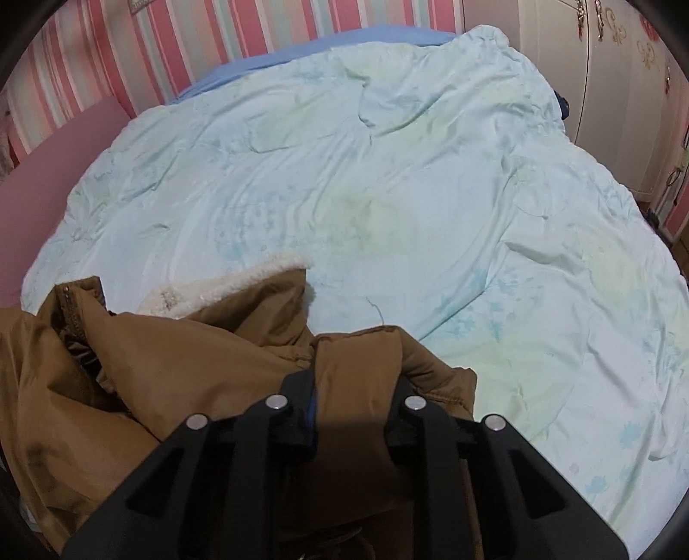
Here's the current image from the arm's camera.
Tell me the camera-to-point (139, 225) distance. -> about 46.7 cm
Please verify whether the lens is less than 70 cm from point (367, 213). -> yes
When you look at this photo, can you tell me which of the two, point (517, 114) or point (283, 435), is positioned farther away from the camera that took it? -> point (517, 114)
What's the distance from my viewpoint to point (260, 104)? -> about 60.1 cm
